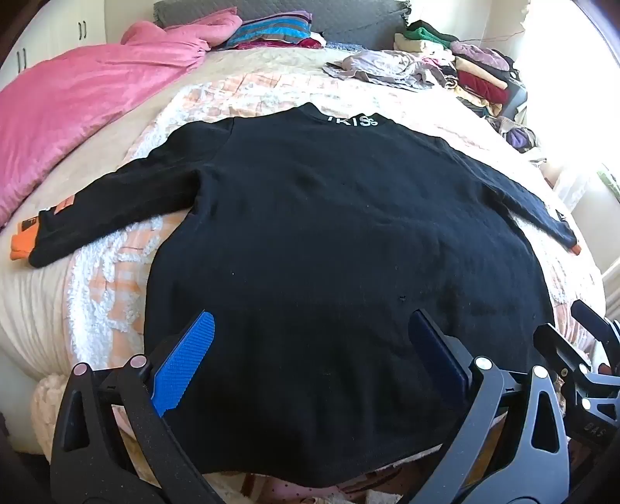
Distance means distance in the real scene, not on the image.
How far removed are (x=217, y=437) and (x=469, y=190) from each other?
0.382m

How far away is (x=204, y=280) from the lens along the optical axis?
156 mm

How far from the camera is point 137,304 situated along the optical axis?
15.3cm

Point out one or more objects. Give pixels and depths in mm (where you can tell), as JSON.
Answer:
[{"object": "crumpled pink blanket", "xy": [88, 100]}, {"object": "grey padded headboard", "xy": [340, 18]}, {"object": "loose pale lilac garment", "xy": [379, 68], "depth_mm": 645}]

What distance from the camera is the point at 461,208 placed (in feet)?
0.817

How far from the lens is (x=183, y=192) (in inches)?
8.27

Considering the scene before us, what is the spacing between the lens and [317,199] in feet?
0.738

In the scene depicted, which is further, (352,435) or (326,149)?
(326,149)

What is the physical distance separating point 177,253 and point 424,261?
19.9cm

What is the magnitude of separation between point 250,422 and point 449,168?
383mm

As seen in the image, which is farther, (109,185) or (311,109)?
(311,109)

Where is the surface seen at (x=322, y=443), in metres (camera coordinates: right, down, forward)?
(0.008, 0.123, 0.112)

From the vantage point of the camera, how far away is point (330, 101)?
16.94 inches

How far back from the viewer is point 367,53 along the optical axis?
0.649 metres

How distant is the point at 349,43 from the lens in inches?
53.47

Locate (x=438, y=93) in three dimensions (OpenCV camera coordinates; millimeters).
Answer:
(542, -643, 738)

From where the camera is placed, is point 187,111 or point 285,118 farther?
point 187,111

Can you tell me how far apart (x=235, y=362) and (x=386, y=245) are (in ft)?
0.479
